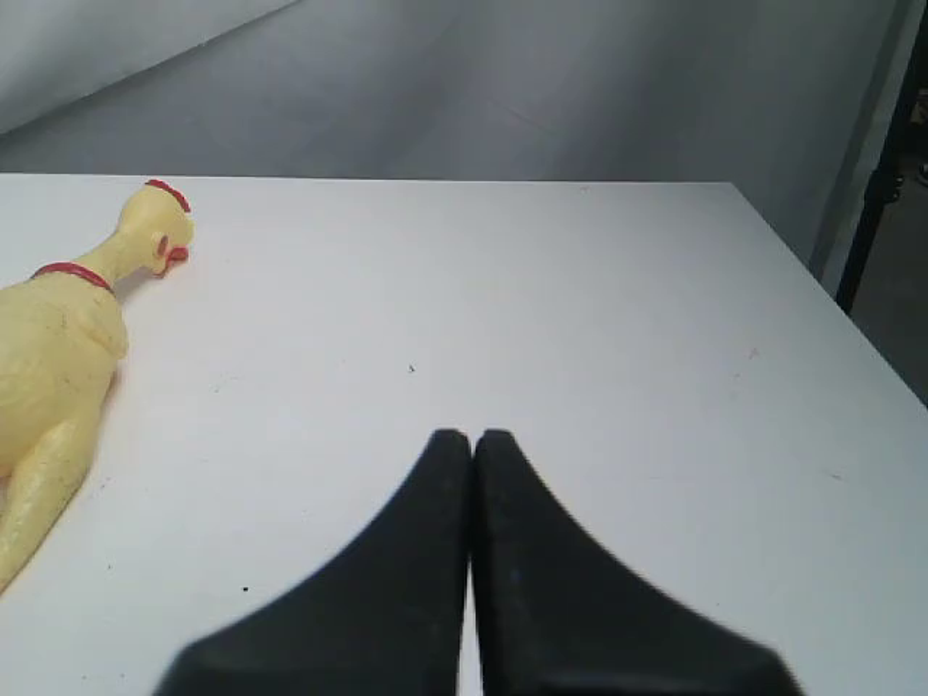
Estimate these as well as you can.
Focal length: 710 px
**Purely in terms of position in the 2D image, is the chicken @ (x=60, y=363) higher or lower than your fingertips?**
Higher.

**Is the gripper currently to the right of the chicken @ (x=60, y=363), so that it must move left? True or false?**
True.

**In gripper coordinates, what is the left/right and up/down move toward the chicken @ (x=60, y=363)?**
19.5 centimetres left and 7.0 centimetres down.

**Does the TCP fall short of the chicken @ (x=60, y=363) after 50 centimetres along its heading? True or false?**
False.

